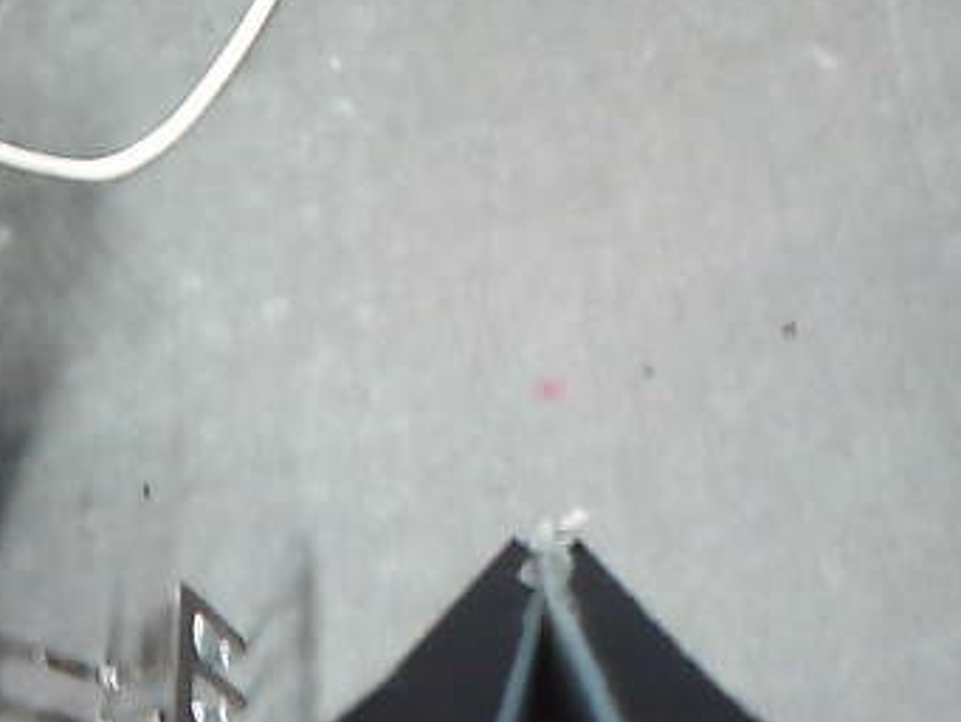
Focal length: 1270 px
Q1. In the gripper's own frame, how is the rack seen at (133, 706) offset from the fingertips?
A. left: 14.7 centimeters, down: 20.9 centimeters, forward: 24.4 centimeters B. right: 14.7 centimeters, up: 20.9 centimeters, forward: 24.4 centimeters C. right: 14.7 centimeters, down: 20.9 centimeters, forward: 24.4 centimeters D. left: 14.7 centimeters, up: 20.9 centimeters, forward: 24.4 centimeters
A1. A

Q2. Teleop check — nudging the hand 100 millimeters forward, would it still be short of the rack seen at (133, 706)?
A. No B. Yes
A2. B

